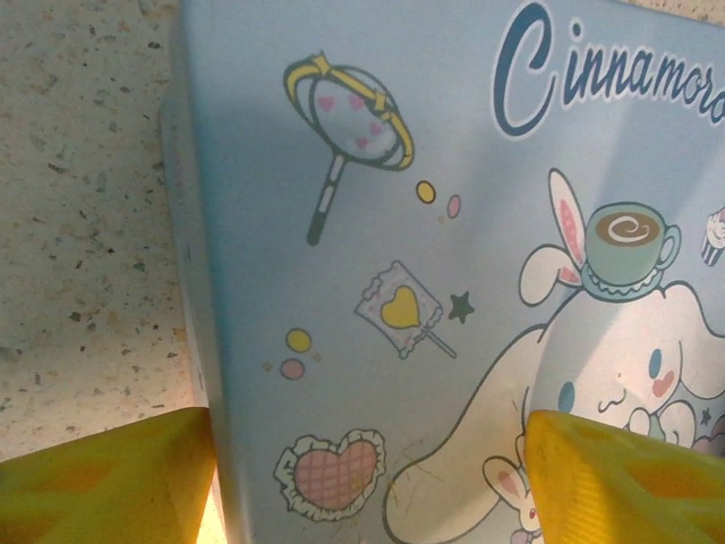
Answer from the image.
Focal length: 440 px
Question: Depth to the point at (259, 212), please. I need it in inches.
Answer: 2.6 inches

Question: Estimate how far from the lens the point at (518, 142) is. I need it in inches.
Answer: 3.2 inches

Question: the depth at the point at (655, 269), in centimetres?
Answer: 10.5 centimetres

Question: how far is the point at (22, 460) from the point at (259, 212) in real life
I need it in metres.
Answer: 0.054 metres

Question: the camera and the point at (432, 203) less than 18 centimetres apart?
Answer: yes

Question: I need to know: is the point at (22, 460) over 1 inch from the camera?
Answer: yes

